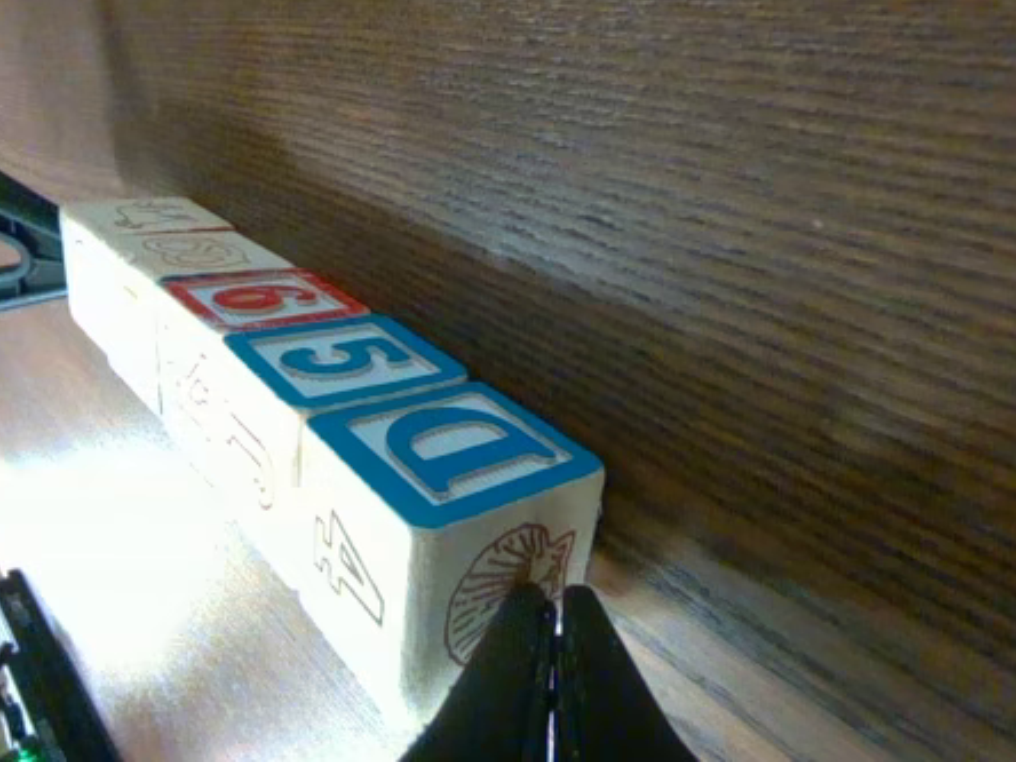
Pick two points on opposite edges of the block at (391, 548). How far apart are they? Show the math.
True size ≈ 4.3 cm
Opposite edges: (313, 619), (537, 419)
Size in the image = √((537 - 313)² + (619 - 419)²) = 300 px
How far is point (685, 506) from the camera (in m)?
0.096
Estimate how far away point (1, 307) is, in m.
0.186
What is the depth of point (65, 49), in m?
0.250
